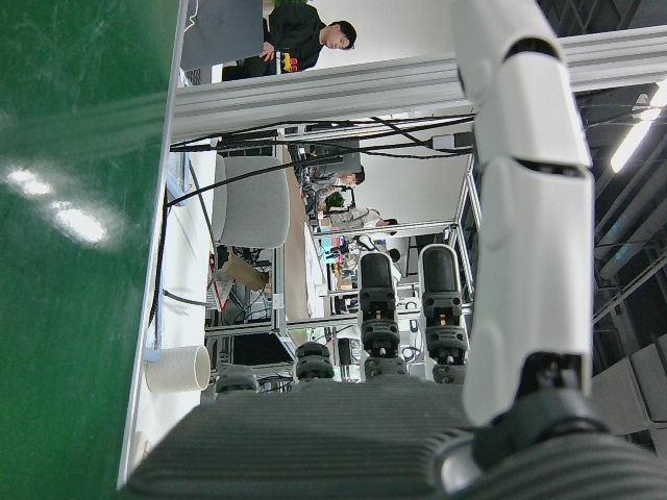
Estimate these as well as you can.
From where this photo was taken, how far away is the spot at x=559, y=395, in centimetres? 8.6 cm.
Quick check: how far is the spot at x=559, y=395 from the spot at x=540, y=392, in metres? 0.003 m.
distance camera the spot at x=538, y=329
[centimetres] 8.7 cm.
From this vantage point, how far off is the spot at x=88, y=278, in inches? 9.4 in.
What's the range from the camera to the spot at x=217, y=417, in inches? 4.3 in.
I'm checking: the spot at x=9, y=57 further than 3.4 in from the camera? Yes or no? Yes.
